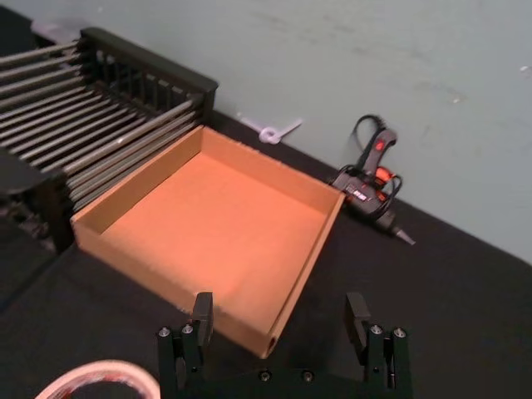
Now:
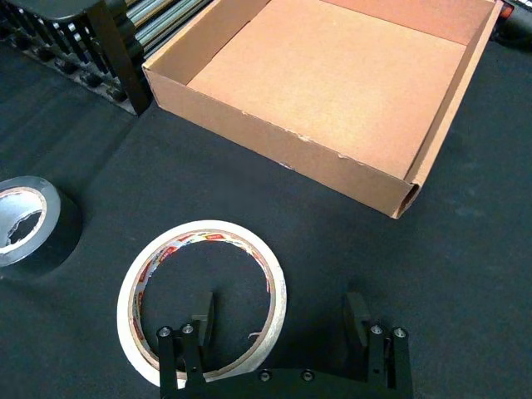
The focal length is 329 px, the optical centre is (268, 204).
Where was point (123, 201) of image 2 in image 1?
[27, 340]
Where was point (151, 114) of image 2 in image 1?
[71, 254]
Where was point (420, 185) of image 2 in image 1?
[276, 338]
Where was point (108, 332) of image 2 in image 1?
out of view
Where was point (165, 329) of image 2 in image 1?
on the gripper
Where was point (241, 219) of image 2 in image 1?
[138, 358]
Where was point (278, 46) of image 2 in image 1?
[189, 201]
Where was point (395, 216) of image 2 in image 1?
[263, 357]
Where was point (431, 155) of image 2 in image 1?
[286, 314]
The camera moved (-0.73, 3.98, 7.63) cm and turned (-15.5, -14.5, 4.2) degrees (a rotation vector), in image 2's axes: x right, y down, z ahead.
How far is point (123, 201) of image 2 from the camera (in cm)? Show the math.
Match in image 1: (27, 340)
Lens distortion: small
With the camera's turn undone = (27, 340) rotated by (15.5, 14.5, -4.2) degrees = (154, 245)
Disparity in y = 245 - 201 = 44 px
Pixels from centre = 245 - 204 = 41 px
Depth = (focal length · move down - pixels from centre · move ahead) / disparity = (329 · 3.98 - 41 · 7.63) / 44 = (1309.42 - 312.83) / 44 = 996.59 / 44 = 22.6 cm
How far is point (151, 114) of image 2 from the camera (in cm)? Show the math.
Match in image 1: (71, 254)
Lens distortion: small
With the camera's turn undone = (71, 254) rotated by (15.5, 14.5, -4.2) degrees = (173, 173)
Disparity in y = 173 - 114 = 59 px
Pixels from centre = 173 - 204 = -31 px
Depth = (focal length · move down - pixels from centre · move ahead) / disparity = (329 · 3.98 - (-31) · 7.63) / 59 = (1309.42 - (-236.53)) / 59 = 1545.95 / 59 = 26.2 cm
